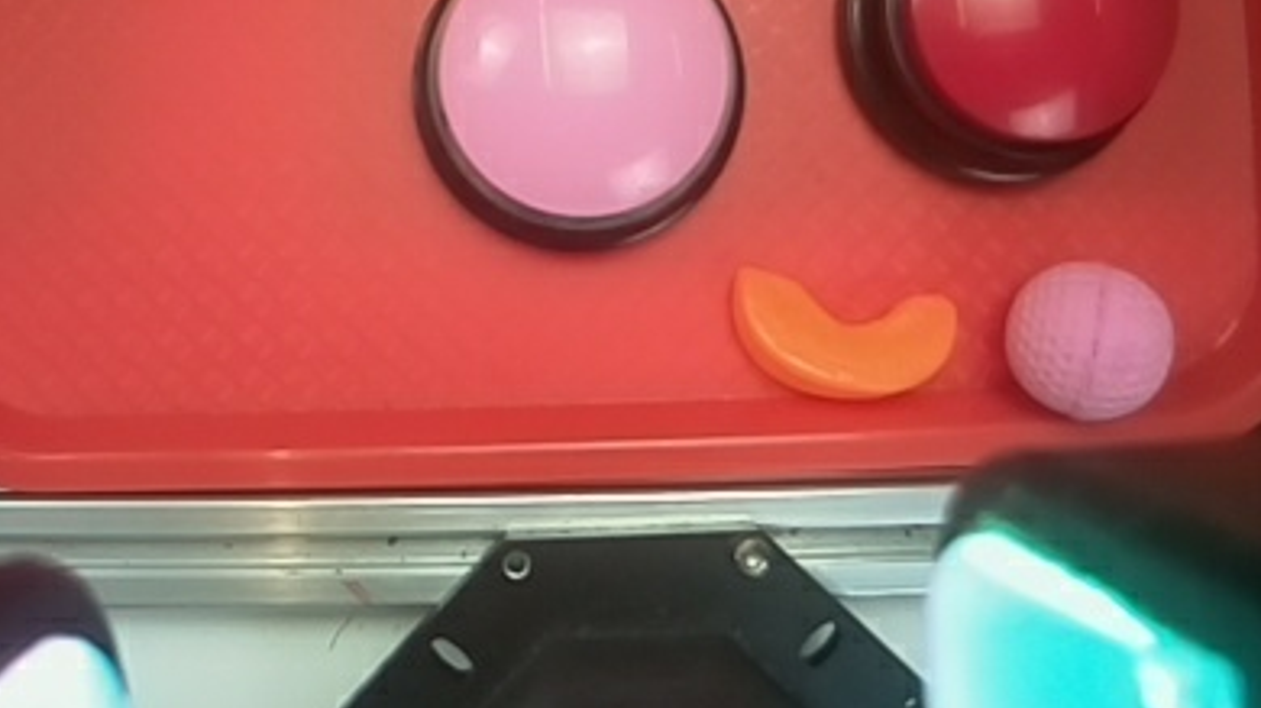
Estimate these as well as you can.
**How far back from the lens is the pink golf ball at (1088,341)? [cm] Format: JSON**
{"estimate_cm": 25.9}

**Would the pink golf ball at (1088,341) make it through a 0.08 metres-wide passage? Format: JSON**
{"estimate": true}

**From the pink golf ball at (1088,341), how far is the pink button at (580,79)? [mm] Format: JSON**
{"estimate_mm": 141}

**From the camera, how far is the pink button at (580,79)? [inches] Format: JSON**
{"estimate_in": 10.3}

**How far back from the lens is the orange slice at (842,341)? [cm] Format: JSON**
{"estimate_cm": 28.3}

